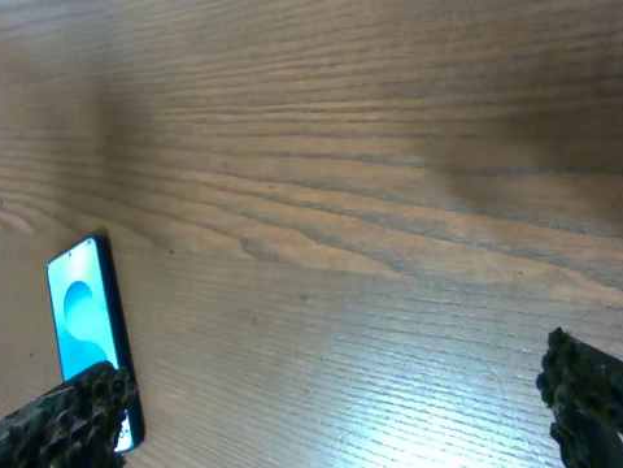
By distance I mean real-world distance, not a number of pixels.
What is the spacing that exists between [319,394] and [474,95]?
170 millimetres

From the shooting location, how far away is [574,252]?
0.562 ft

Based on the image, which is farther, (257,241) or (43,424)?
(257,241)

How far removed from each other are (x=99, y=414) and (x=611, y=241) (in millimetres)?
185

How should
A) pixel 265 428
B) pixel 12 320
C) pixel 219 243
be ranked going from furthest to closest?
pixel 12 320, pixel 219 243, pixel 265 428

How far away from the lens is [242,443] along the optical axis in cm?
25.1

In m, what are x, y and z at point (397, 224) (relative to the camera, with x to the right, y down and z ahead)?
(0.043, -0.005, 0.210)

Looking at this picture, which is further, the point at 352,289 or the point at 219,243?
the point at 219,243

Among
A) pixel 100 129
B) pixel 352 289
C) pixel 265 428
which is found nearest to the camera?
pixel 352 289

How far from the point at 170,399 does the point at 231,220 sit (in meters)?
0.13

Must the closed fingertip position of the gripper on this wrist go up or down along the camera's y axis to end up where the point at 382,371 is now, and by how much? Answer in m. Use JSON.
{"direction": "down", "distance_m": 0.034}

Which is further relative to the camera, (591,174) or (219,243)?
(219,243)

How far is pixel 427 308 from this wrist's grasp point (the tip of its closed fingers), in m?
0.12

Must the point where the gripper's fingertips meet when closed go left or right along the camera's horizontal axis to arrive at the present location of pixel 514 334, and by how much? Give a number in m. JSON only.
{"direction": "right", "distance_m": 0.087}

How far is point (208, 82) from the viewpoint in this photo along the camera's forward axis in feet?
0.93

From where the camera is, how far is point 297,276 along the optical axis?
238mm

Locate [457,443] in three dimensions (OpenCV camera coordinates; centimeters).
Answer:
(6.7, 9.5, 19.0)

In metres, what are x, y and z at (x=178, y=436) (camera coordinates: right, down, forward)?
(-0.087, 0.133, 0.278)

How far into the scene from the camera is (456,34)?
201 mm

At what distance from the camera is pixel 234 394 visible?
10.08 inches

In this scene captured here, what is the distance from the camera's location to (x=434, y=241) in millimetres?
201

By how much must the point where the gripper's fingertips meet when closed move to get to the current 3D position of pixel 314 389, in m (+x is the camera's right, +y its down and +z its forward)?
(0.001, 0.050, 0.134)

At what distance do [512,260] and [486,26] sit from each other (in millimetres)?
109

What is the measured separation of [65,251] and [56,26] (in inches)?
8.16

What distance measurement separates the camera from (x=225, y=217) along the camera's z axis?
10.53 inches

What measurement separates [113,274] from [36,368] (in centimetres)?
13.1

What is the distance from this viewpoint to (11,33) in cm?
42.5
